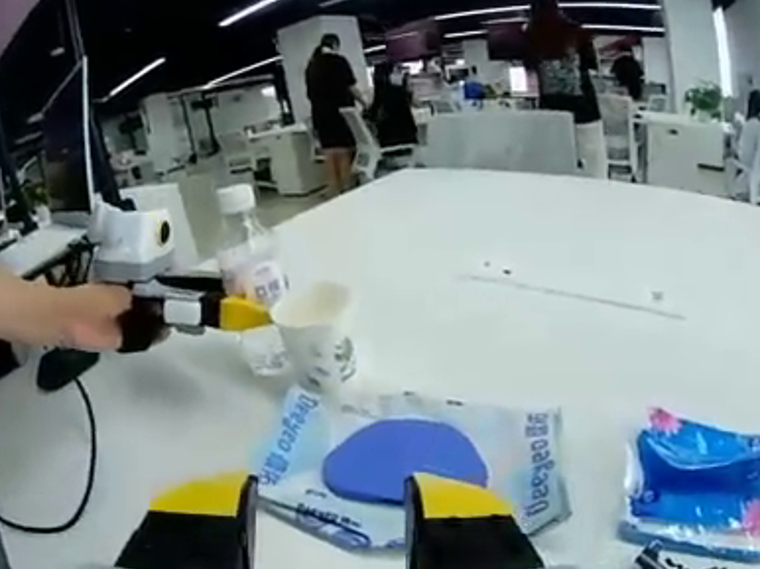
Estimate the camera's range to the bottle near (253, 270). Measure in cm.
Depth: 35.0 cm.
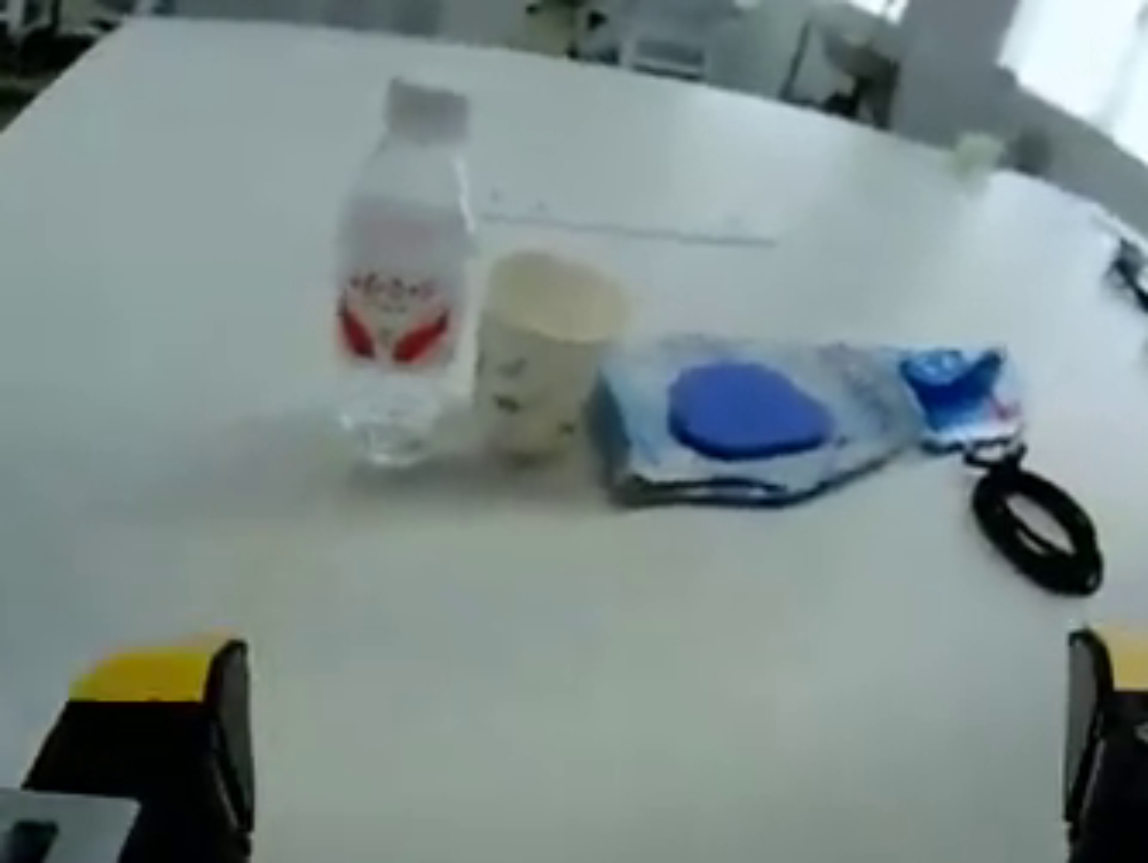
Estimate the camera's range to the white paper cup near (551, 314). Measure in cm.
Depth: 33.7 cm.
